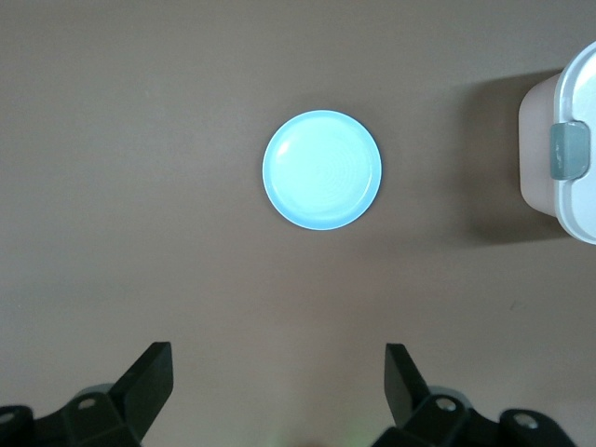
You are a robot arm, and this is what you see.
1. The blue plate near x=321, y=170: lateral and vertical shift needed to align the TCP? Tell me briefly.
Shift 4.3 cm to the right and 11.6 cm up.
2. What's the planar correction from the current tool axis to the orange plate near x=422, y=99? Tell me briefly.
I can't spot any orange plate.
